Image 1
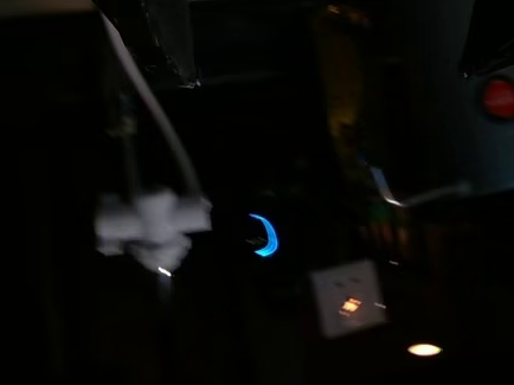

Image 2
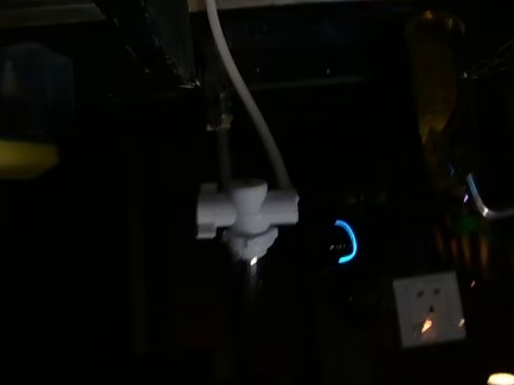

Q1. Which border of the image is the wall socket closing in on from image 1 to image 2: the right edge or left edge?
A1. right edge

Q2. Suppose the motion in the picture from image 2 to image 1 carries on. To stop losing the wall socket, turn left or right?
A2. left

